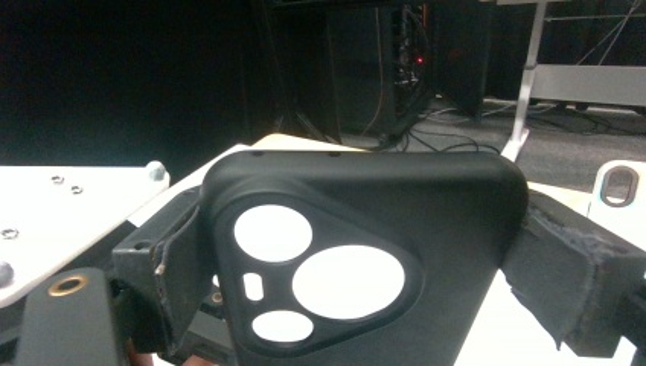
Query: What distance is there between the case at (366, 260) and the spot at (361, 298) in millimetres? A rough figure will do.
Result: 13mm
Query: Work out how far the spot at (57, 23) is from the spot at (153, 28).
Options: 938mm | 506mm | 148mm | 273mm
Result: 273mm
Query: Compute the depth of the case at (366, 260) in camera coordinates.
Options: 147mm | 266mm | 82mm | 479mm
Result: 82mm
